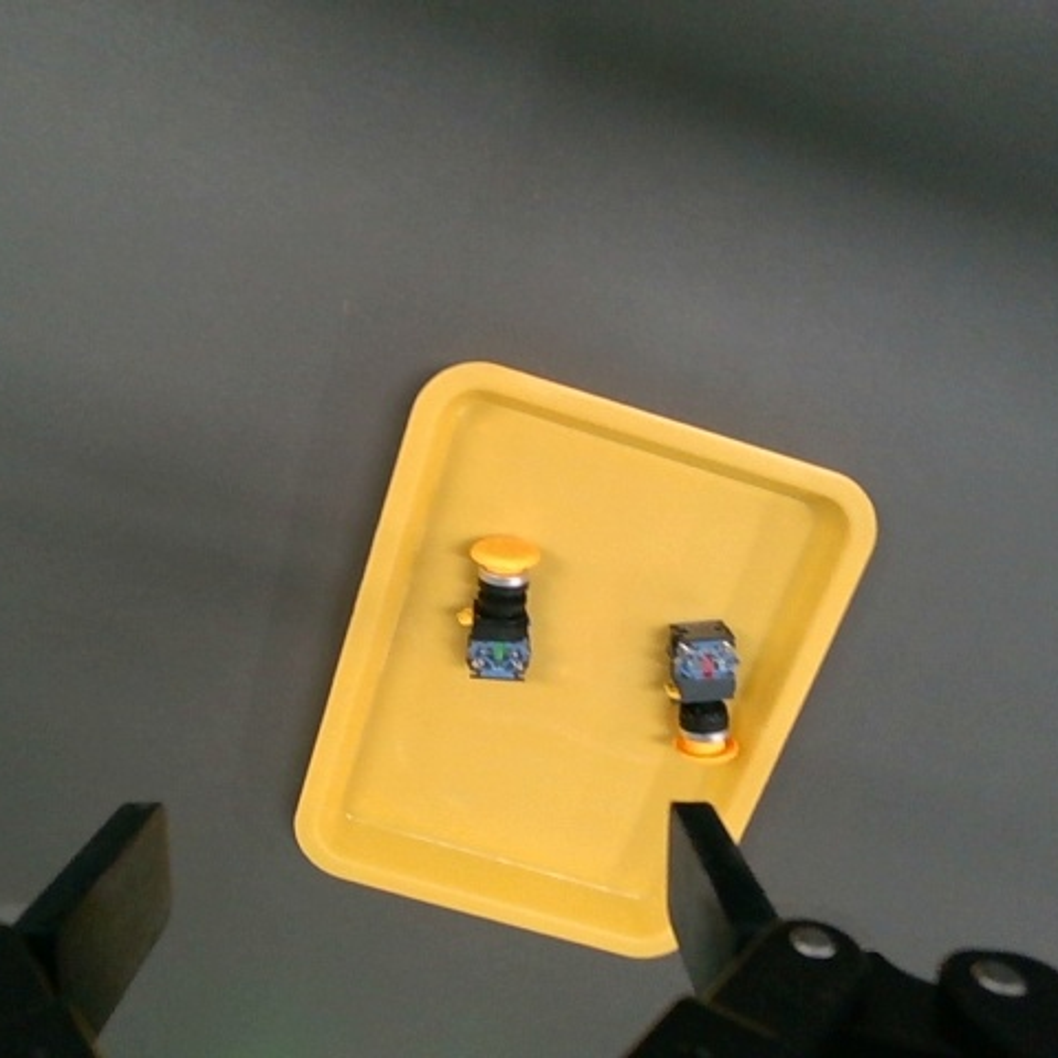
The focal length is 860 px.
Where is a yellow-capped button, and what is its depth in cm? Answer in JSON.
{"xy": [503, 556], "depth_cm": 47.3}
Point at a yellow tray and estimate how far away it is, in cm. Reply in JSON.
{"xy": [508, 803], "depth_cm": 55.0}
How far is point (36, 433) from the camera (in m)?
0.498
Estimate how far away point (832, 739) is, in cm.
53.2
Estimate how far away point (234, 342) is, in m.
0.480
